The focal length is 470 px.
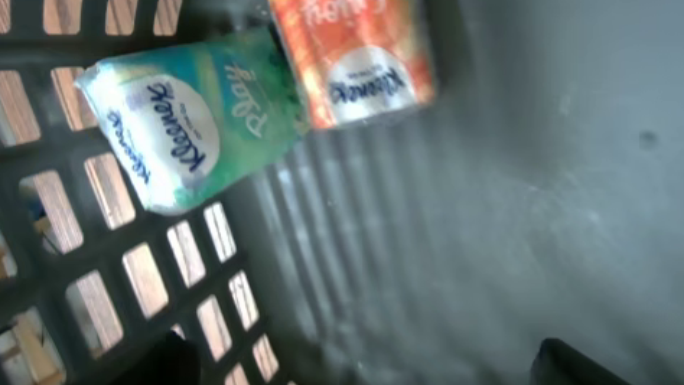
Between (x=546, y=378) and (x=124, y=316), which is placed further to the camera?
(x=124, y=316)

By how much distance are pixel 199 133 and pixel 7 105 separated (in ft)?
0.173

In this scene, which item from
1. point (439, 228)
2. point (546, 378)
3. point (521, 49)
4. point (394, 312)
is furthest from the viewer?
point (394, 312)

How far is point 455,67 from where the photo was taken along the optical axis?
0.186 m

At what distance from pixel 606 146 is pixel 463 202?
61mm

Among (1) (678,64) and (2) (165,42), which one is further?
(2) (165,42)

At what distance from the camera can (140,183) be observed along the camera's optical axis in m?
0.158

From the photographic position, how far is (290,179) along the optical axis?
0.224 m

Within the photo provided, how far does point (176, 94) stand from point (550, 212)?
152mm

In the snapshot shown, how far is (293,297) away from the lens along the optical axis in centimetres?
24.3

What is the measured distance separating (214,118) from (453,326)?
0.479 feet

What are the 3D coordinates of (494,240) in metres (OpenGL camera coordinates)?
(0.068, -0.021, -0.204)

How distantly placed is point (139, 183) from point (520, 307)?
16.7 cm

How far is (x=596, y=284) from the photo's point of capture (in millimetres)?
197

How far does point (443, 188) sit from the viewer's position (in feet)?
0.668

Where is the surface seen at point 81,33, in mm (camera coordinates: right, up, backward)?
(-85, 52, -157)

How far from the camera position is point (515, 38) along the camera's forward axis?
177 millimetres

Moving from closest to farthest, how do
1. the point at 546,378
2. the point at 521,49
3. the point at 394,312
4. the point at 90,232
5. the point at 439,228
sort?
the point at 546,378 < the point at 90,232 < the point at 521,49 < the point at 439,228 < the point at 394,312

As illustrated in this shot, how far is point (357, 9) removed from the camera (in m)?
0.165

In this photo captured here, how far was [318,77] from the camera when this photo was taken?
0.177m

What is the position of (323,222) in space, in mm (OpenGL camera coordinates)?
(-8, -15, -227)

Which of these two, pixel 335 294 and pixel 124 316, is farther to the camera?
pixel 335 294

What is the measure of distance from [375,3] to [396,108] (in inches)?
1.48
